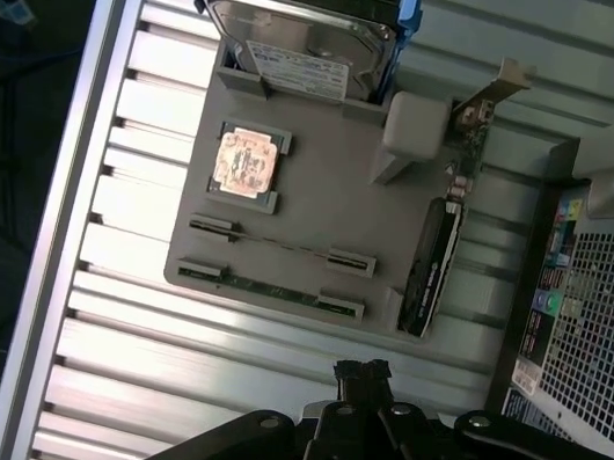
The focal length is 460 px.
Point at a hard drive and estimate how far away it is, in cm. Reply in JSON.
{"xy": [322, 34], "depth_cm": 23.0}
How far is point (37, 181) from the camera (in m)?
1.163
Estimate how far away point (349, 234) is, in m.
0.359
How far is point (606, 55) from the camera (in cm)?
37.3
